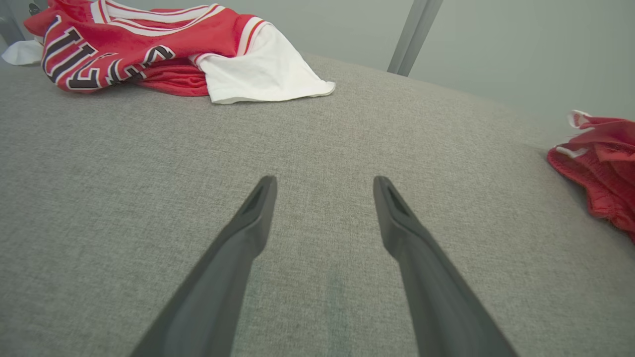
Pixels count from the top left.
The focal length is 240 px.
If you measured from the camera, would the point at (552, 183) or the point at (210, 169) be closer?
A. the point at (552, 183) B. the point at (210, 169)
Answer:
B.
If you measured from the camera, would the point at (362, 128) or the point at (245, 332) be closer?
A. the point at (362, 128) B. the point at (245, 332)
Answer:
B.
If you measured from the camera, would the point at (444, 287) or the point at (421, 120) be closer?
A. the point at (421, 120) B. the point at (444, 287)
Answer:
B.
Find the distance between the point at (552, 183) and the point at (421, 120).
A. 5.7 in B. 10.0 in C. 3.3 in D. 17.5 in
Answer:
A.
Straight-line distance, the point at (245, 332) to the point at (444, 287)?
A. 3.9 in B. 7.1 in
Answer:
A.
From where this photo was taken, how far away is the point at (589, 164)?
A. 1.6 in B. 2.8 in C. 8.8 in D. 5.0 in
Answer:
C.
